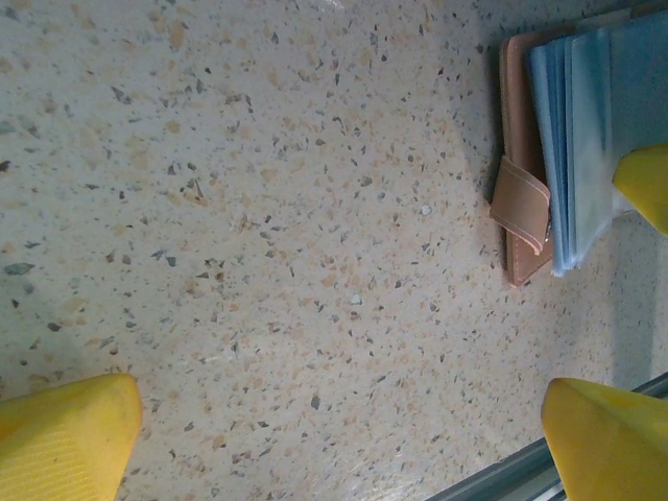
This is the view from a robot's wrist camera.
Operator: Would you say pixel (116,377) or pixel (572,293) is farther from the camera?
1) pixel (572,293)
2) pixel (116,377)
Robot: 1)
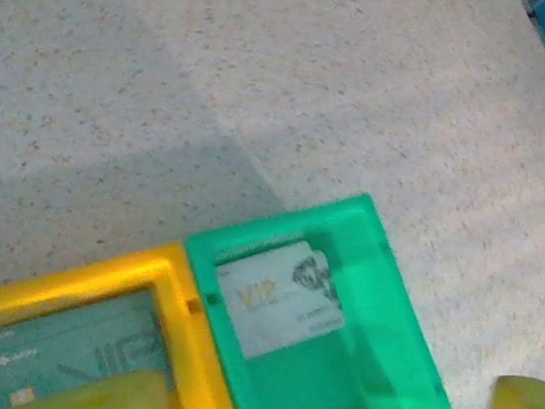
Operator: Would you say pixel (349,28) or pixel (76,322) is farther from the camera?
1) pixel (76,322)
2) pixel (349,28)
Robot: 2)
